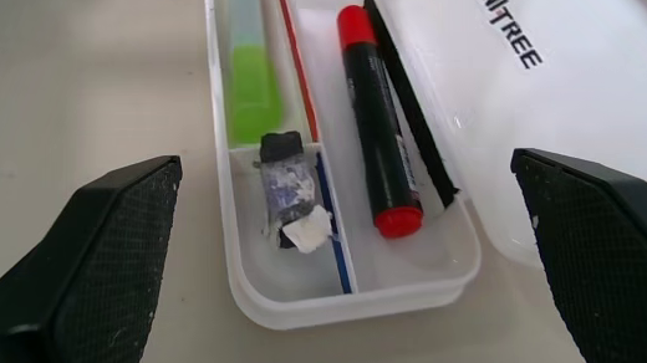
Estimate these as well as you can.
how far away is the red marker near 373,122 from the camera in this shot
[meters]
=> Approximately 0.195 meters.
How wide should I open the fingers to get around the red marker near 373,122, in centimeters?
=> Approximately 1.6 centimeters.
